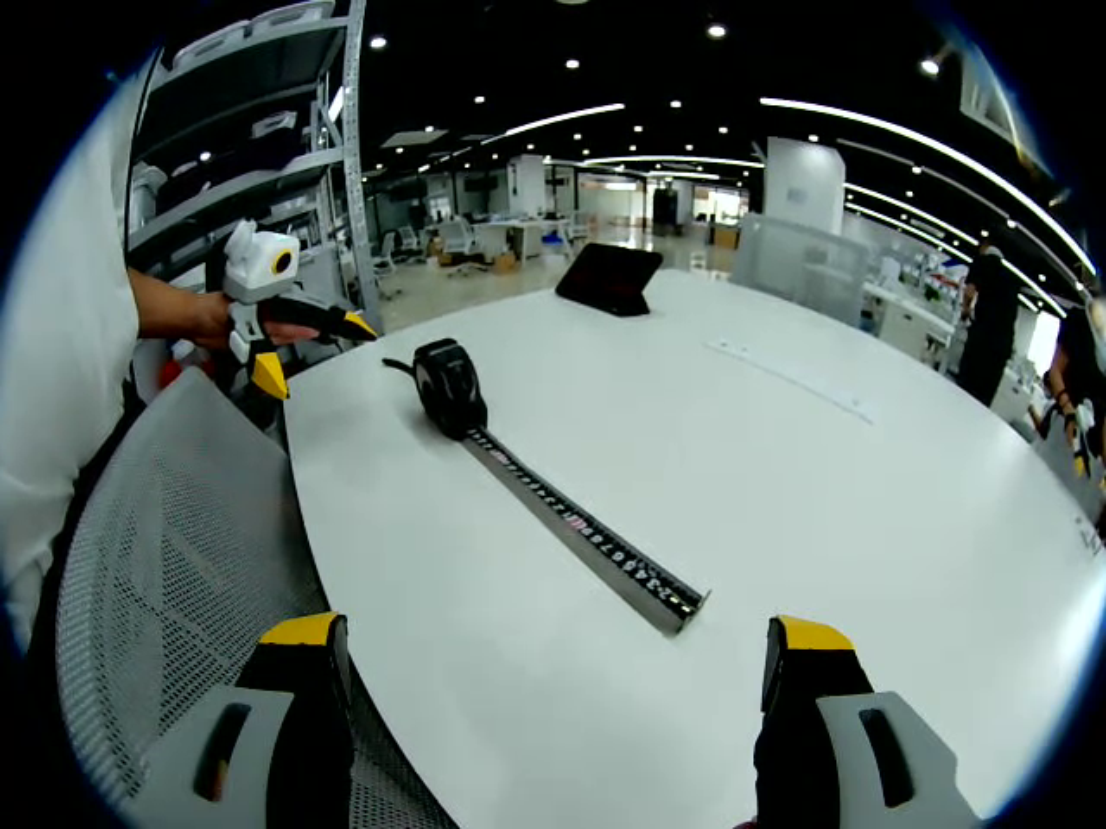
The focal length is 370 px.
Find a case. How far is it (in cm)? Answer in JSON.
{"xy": [451, 386], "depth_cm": 32.0}
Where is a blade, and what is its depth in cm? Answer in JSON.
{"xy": [579, 520], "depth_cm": 24.7}
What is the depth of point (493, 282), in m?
3.417
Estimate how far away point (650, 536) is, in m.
0.242
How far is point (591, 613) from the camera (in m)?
0.198
